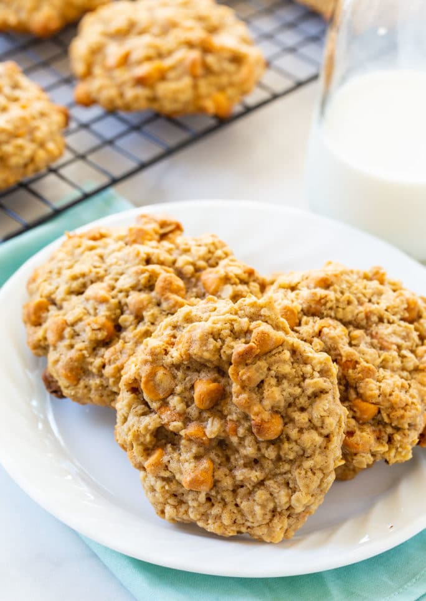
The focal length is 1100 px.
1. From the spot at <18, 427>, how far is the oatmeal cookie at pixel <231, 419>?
Approx. 0.080 m
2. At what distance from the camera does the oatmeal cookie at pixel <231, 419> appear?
Approx. 0.333 m
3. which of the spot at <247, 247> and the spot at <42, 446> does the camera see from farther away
The spot at <247, 247>
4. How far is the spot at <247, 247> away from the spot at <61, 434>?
Approx. 0.111 m
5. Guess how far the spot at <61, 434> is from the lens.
Approx. 0.381 m
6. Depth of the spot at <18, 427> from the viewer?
Approx. 0.370 m
